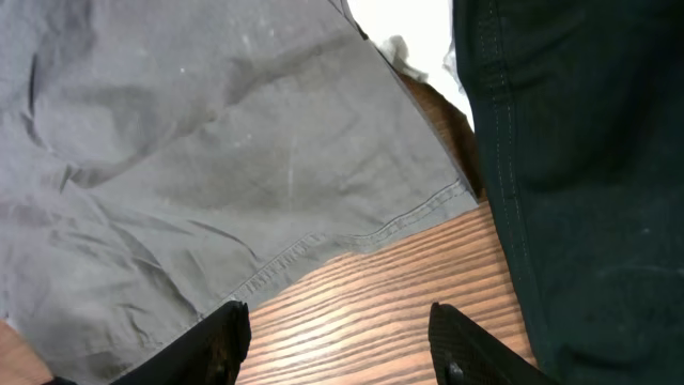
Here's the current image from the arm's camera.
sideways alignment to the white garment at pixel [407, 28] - 3.6cm right
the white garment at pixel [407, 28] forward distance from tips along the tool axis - 13.1cm
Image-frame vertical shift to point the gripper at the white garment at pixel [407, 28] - up
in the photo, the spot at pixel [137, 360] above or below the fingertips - below
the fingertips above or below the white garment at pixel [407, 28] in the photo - below
